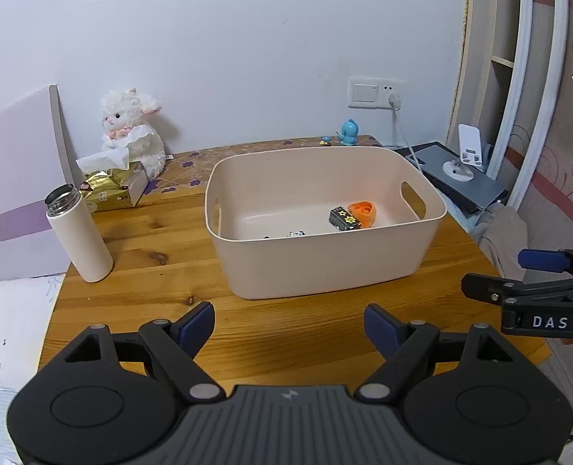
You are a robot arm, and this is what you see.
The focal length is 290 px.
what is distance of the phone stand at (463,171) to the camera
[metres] 0.703 m
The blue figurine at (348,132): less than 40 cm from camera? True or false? false
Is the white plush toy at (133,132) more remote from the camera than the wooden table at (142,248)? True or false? true
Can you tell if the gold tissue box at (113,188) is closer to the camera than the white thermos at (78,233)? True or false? false
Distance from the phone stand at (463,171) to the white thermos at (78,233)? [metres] 0.895 m
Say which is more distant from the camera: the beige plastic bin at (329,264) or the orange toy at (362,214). the orange toy
